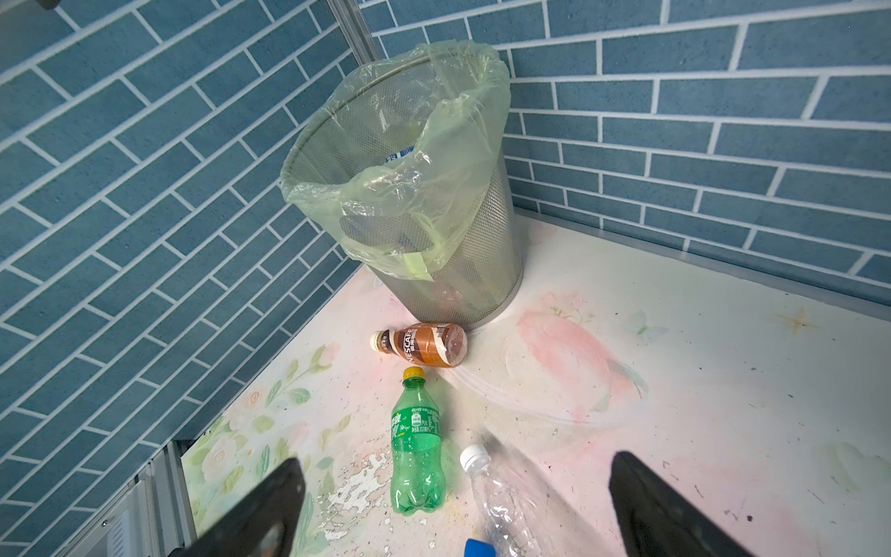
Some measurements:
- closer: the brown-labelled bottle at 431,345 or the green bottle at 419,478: The green bottle
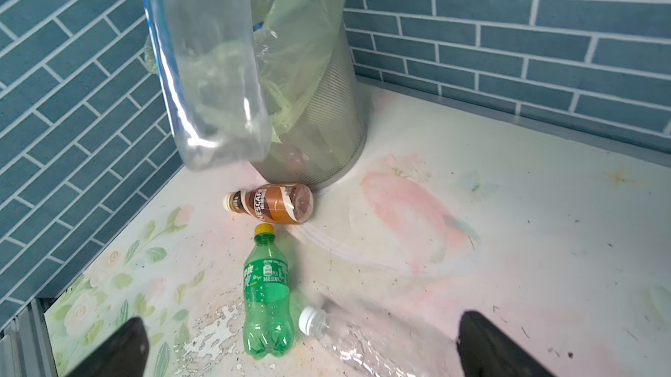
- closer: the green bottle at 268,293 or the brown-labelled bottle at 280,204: The green bottle
